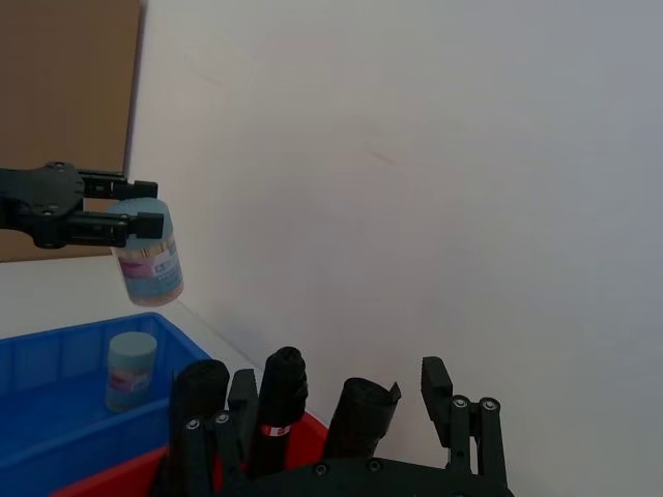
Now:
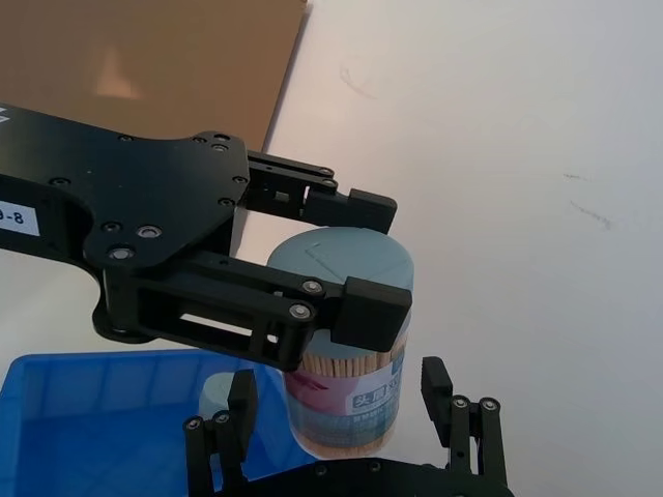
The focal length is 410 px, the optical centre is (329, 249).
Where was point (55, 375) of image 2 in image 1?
out of view
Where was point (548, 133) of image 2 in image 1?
[344, 97]
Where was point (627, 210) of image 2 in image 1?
[396, 146]
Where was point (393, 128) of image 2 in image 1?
[236, 106]
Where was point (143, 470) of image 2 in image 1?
[70, 423]
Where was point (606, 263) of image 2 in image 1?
[391, 185]
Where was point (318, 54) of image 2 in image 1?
[160, 43]
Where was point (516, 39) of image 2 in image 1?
[312, 26]
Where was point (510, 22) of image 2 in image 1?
[306, 12]
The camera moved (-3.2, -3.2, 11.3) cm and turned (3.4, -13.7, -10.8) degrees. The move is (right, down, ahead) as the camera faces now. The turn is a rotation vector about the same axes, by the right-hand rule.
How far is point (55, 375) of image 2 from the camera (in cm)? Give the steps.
Same point in image 1: out of view, so can't triangulate
Depth ≈ 35.9 cm
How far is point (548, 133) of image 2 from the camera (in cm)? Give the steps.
Same point in image 1: (344, 97)
Lens distortion: small
Without the rotation = (344, 97) rotated by (-3.4, 13.7, 10.8) degrees = (470, 133)
Disparity in x = 470 - 548 = -78 px
Pixels from centre = 470 - 329 = 141 px
Depth = (focal length * move right - pixels from centre * move ahead) / disparity = (410 * (-3.2) - 141 * 11.3) / (-78) = (-1312 - 1593.3) / (-78) = -2905.3 / (-78) = 37.2 cm
